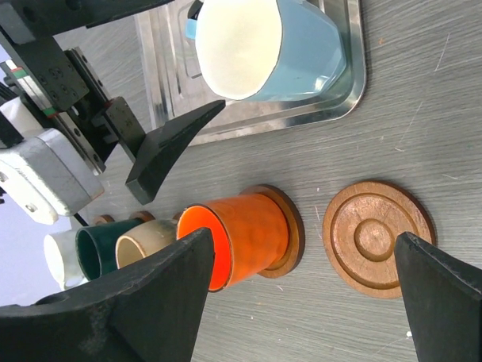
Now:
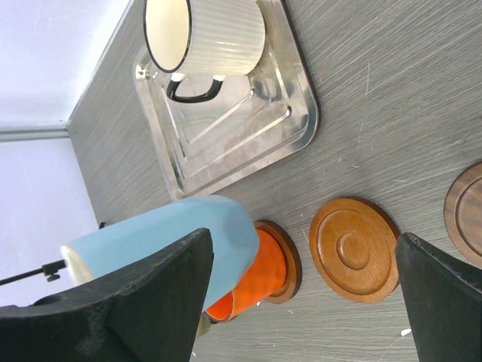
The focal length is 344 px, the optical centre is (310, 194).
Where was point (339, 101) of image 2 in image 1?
[398, 71]
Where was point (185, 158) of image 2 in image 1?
[180, 94]
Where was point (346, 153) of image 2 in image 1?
[392, 133]
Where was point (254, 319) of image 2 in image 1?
[234, 287]
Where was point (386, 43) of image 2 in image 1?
[478, 15]
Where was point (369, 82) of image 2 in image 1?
[442, 58]
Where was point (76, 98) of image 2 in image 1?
out of view
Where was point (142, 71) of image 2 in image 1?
out of view
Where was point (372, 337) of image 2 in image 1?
[371, 331]
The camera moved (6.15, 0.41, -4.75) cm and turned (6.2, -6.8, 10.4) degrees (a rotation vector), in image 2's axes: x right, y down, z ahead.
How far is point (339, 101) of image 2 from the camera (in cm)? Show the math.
Match in image 1: (398, 71)
Lens distortion: small
Corrected for the turn = (398, 71) rotated by (-6.2, 6.8, -10.4) degrees = (418, 91)
Disparity in x = 418 - 339 = 79 px
Pixels from centre = 418 - 310 = 108 px
Depth = (focal length * move right - pixels from centre * move ahead) / disparity = (344 * 6.15 - 108 * (-4.75)) / 79 = (2115.6 - (-513)) / 79 = 2628.6 / 79 = 33.3 cm
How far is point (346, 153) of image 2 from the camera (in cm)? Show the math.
Match in image 1: (392, 133)
Lens distortion: small
Corrected for the turn = (392, 133) rotated by (-6.2, 6.8, -10.4) degrees = (425, 152)
Disparity in x = 425 - 346 = 79 px
Pixels from centre = 425 - 310 = 115 px
Depth = (focal length * move right - pixels from centre * move ahead) / disparity = (344 * 6.15 - 115 * (-4.75)) / 79 = (2115.6 - (-546.25)) / 79 = 2661.85 / 79 = 33.7 cm
